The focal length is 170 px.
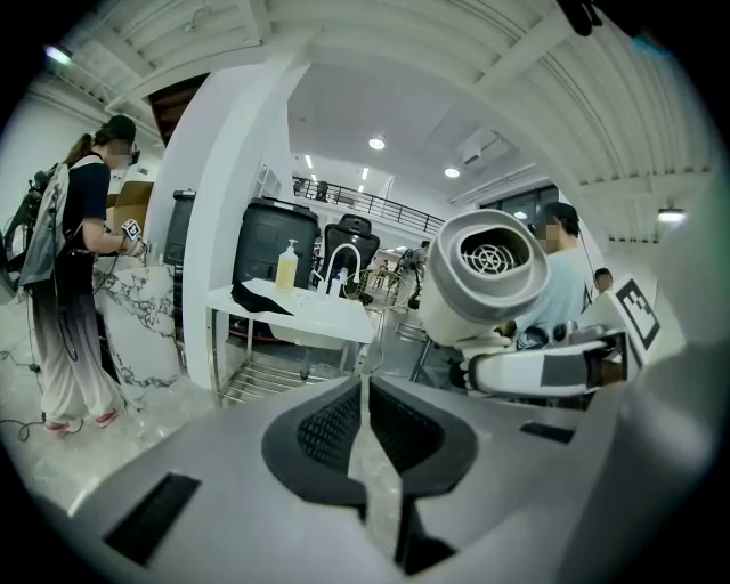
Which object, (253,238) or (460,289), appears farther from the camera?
(253,238)

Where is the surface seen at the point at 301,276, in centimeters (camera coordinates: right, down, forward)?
(-46.4, -11.3, 124.3)

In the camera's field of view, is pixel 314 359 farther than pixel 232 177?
Yes

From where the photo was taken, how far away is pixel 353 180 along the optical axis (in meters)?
5.65

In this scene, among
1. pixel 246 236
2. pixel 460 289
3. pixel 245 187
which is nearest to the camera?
pixel 460 289

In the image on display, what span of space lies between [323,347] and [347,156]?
20.858 ft

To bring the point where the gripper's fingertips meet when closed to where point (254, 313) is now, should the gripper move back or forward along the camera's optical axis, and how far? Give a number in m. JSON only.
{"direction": "forward", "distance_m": 0.456}

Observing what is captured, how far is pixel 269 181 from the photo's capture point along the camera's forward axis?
2210 mm

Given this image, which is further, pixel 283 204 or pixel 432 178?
pixel 432 178

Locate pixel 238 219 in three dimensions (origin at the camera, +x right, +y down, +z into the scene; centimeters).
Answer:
(-79.4, -46.0, 91.0)

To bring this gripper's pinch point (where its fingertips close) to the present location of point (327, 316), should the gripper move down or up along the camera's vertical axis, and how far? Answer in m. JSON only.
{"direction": "down", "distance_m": 0.057}

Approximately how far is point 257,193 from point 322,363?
7.690ft

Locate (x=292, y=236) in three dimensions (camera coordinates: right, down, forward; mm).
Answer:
(-502, -388, 1133)

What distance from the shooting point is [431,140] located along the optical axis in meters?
3.92

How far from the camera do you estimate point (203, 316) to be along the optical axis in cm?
55.9

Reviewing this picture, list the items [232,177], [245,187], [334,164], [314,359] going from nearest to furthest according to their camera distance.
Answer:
1. [232,177]
2. [245,187]
3. [314,359]
4. [334,164]

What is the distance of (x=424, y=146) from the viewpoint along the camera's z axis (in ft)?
13.82

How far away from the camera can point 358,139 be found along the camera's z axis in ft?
14.48

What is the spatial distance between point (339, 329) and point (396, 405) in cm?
58.4

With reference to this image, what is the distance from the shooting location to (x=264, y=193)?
2.16 m

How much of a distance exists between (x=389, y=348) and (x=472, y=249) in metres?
2.01

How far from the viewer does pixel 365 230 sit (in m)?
1.54

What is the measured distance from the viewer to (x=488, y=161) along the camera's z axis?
3729 millimetres

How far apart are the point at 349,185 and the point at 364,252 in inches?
214.56

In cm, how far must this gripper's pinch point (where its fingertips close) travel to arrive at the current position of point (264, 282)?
109.2

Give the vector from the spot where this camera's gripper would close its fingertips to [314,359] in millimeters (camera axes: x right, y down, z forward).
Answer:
(-383, 463, 1117)

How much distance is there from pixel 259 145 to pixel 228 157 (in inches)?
10.12
